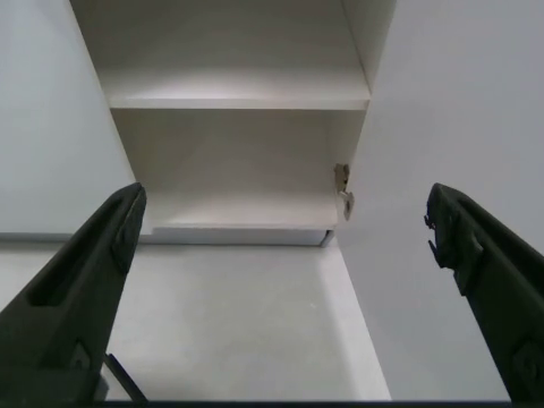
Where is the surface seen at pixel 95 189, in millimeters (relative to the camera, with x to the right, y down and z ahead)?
(-297, -24, 616)

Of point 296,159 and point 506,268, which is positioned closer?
point 506,268

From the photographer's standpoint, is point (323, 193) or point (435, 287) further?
point (323, 193)

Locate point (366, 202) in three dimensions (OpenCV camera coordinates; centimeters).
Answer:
(13.7, -0.2, 54.3)

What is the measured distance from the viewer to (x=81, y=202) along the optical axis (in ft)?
2.114

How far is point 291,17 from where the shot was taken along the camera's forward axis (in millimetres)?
649

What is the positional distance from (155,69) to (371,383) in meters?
0.619

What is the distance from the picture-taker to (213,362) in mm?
659

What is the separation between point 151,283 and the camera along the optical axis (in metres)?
0.752

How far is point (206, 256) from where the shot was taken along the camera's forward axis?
0.790 meters

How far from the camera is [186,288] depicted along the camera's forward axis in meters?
0.746

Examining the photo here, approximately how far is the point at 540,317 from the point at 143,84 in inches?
21.30

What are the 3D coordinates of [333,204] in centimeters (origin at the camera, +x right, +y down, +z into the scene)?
(11.9, 0.2, 72.4)

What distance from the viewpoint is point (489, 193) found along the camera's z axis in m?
0.285

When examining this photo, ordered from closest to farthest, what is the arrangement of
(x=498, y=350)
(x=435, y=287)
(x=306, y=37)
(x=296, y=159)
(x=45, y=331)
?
(x=45, y=331) < (x=498, y=350) < (x=435, y=287) < (x=306, y=37) < (x=296, y=159)

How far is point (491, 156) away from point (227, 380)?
55.3 cm

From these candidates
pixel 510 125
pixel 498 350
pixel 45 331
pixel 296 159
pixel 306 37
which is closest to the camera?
pixel 45 331

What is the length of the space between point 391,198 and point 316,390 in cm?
37.4

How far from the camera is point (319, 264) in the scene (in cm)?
78.1

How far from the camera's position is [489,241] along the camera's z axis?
9.4 centimetres

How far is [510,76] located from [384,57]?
0.211 metres

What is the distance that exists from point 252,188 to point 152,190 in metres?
0.202

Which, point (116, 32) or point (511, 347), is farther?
point (116, 32)
